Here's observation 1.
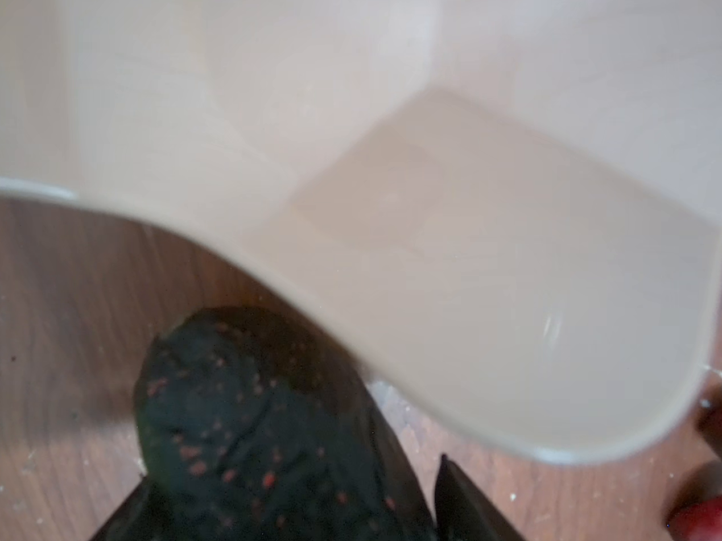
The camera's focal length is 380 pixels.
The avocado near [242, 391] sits 4.0 cm from the gripper's fingertips.
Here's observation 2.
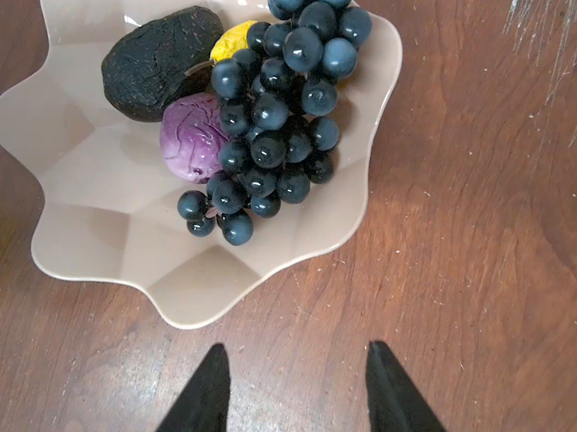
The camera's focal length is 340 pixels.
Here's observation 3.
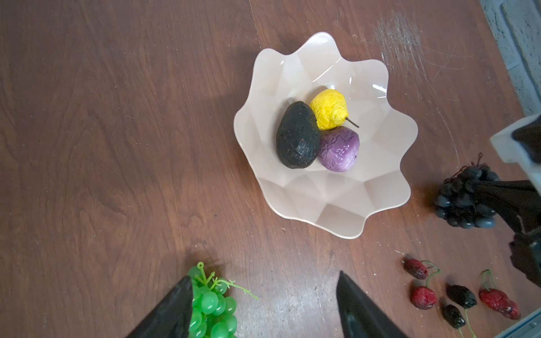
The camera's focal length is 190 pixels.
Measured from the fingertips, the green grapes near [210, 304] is 13.0 cm away.
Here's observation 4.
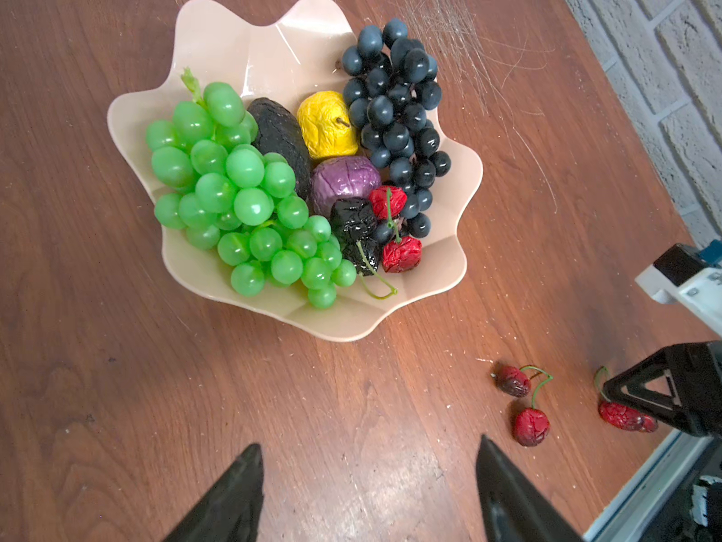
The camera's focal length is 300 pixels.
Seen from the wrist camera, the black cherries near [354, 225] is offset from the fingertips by 1.0 cm left.
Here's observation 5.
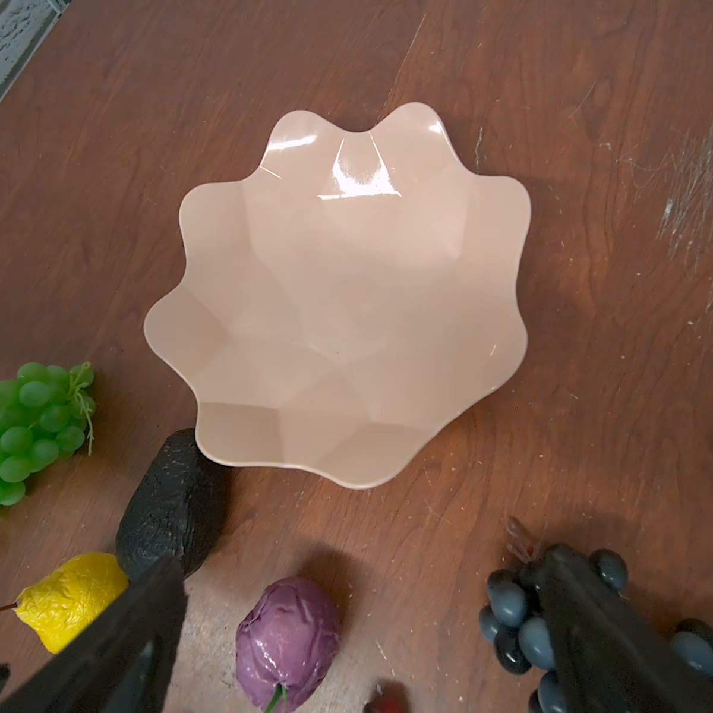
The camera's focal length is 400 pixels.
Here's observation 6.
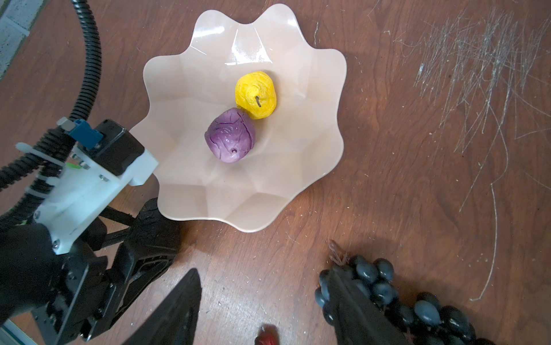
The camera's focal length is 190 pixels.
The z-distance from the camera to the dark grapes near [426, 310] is 16.9 cm.
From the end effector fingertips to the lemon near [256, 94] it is 18.2 cm.
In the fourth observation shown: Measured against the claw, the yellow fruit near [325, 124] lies left.
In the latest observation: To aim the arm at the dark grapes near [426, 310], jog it 14.5 cm right and 9.3 cm down.
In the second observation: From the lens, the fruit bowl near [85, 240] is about 21.6 cm away.
